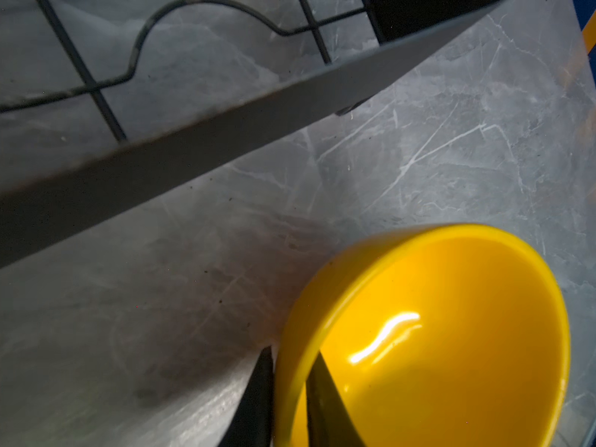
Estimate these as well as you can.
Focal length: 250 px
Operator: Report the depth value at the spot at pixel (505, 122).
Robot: 8.4 in.
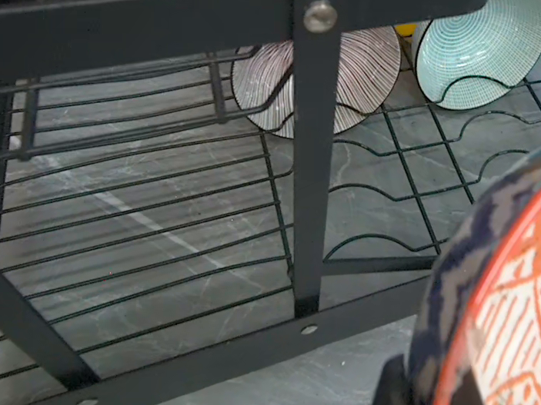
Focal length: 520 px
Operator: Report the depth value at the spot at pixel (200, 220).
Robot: 14.6 in.
